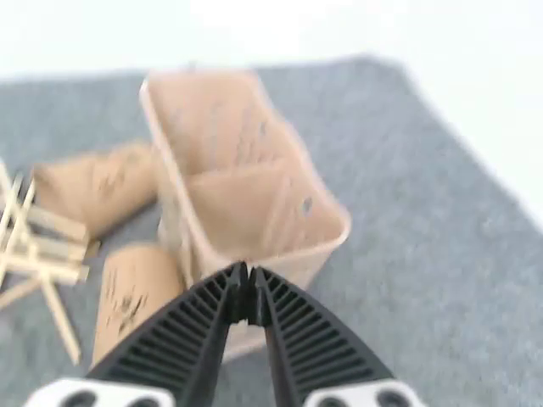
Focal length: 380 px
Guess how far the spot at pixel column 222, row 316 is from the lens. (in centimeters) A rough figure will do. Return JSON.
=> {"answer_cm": 11}
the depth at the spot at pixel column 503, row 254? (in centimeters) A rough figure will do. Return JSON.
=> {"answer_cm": 44}
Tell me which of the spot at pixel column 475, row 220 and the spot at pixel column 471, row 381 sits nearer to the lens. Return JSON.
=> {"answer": "spot at pixel column 471, row 381"}
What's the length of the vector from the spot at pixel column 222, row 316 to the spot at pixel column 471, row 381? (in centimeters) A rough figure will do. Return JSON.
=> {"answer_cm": 35}
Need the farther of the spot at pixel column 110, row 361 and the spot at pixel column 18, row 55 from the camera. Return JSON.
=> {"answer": "spot at pixel column 18, row 55"}
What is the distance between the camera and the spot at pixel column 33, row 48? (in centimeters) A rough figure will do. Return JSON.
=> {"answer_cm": 49}
